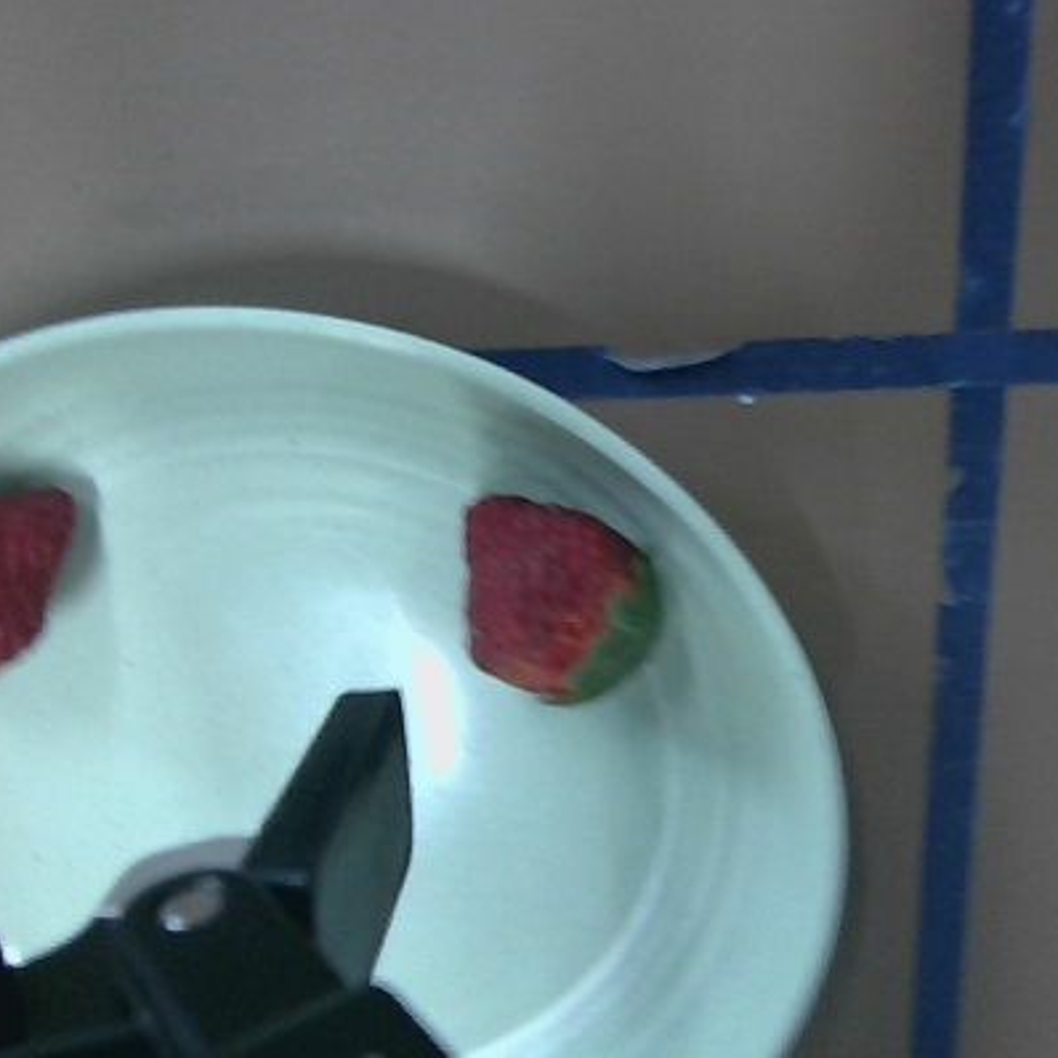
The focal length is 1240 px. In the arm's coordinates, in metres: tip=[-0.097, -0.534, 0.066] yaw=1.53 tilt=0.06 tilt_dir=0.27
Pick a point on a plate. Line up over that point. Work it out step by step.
Plate: at (623, 891)
Going straight down, the gripper lands at: (762, 593)
Gap right in the image ≈ -0.025 m
Gap up in the image ≈ -0.070 m
Image right, in the arm's axes = (cos(yaw), sin(yaw)) = (cos(1.53), sin(1.53)) = (0.041, 0.999)
Image up, in the arm's axes = (-sin(yaw), cos(yaw)) = (-0.999, 0.041)
Move = gap right × image right + gap up × image up = -0.025 × (0.041, 0.999) + (-0.070) × (-0.999, 0.041) = (0.069, -0.028) m
Goal = tip + move = (-0.097, -0.534) + (0.069, -0.028) = (-0.028, -0.562) m
Distance to move = √(0.069² + (-0.028)²) = 0.074 m
Lined up already (within 0.02 m)? 0.074 ≥ 0.02, so no
